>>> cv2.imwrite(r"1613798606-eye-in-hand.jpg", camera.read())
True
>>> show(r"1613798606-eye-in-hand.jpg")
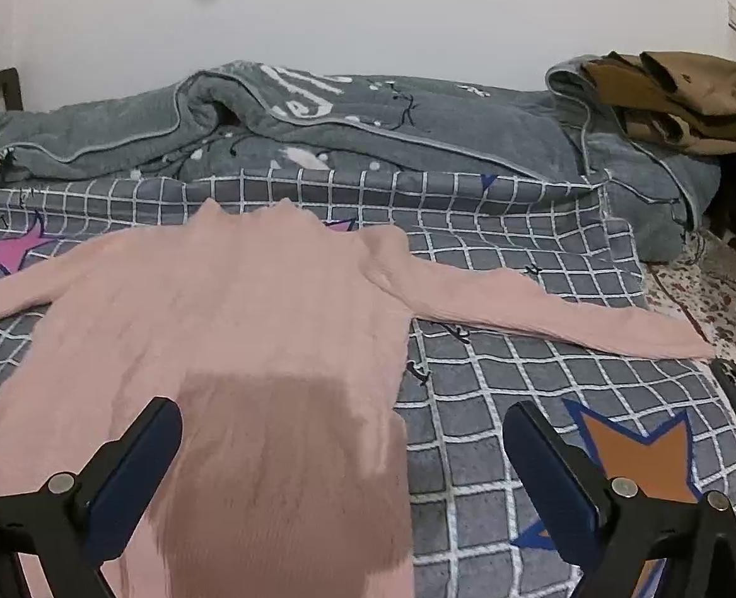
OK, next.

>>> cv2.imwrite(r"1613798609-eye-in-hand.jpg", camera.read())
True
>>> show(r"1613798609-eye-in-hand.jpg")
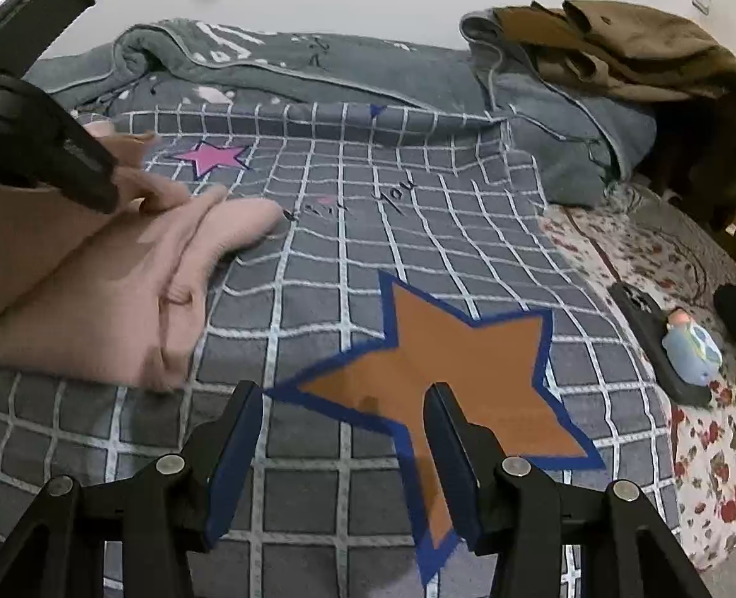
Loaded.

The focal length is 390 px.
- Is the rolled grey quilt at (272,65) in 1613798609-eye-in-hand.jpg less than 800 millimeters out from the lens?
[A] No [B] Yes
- [B]
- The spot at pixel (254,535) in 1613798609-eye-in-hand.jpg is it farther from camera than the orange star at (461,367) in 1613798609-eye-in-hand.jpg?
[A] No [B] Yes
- [A]
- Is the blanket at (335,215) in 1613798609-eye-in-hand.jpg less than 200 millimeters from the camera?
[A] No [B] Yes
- [A]
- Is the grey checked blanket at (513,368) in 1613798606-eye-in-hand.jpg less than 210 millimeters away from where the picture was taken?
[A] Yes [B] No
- [B]
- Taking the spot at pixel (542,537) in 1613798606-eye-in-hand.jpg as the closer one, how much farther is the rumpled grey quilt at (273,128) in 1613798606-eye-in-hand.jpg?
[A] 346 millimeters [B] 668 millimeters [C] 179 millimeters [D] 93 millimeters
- [A]
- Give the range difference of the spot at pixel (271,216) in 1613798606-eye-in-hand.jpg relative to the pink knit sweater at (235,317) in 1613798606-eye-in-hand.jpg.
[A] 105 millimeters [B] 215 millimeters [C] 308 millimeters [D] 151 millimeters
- [D]
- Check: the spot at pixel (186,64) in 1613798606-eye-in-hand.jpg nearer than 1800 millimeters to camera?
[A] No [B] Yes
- [B]
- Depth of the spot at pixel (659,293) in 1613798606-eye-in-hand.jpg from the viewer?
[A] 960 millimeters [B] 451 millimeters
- [B]
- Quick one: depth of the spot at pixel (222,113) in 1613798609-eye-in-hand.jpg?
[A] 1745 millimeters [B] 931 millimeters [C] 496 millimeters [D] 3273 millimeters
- [C]
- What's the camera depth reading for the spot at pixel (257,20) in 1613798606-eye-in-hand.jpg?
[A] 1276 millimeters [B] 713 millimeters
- [B]
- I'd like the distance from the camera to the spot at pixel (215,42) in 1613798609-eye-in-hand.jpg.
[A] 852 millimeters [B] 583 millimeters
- [B]
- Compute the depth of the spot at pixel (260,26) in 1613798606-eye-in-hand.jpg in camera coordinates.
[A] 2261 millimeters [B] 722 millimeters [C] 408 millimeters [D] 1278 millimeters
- [B]
